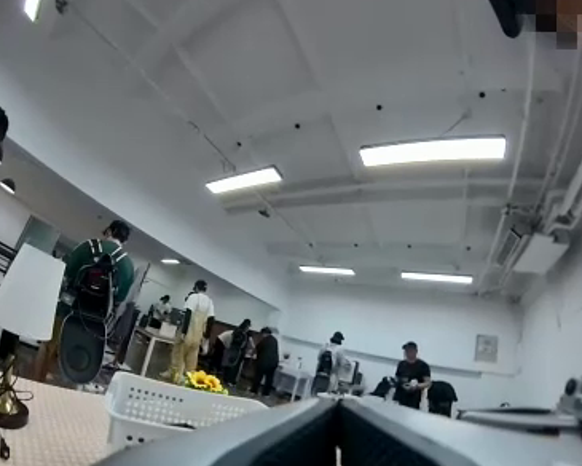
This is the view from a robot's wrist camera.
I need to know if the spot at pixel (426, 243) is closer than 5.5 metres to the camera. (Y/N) Y
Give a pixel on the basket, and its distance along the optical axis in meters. (160, 407), 0.43 metres
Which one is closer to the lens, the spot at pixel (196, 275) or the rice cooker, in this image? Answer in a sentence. I can't find the rice cooker in this picture.
